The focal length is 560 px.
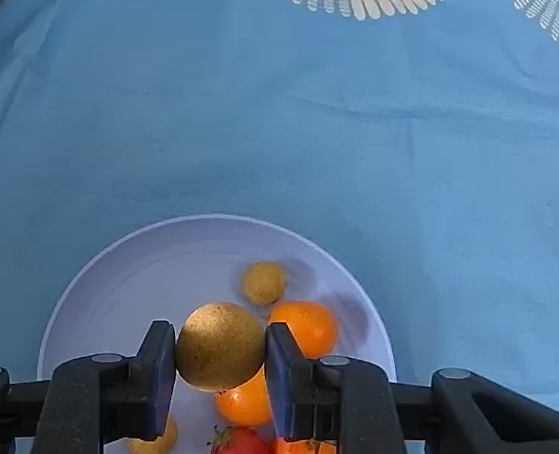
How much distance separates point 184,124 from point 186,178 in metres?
0.045

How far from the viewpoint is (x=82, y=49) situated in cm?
39.6

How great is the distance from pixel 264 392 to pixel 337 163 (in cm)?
17.7

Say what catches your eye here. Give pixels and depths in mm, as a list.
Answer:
- plate [353, 302]: 322 mm

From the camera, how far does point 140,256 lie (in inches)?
12.43

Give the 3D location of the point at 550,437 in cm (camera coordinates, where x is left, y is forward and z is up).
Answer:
(-4.4, 7.7, -3.4)

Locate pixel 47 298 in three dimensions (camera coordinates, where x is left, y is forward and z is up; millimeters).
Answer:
(136, 306, -44)

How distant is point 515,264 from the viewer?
1.221 ft

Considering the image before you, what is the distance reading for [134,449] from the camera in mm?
269

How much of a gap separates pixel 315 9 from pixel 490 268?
260mm

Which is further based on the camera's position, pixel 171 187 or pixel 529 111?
pixel 529 111

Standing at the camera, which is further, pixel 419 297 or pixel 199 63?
pixel 199 63

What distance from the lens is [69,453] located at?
69 mm

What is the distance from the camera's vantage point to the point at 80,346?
0.288m

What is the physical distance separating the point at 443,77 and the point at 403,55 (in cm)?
3.9

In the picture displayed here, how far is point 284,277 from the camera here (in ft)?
1.062

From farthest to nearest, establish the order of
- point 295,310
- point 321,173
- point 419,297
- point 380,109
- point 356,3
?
point 356,3 → point 380,109 → point 321,173 → point 419,297 → point 295,310

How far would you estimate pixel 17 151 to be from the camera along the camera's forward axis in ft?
1.127
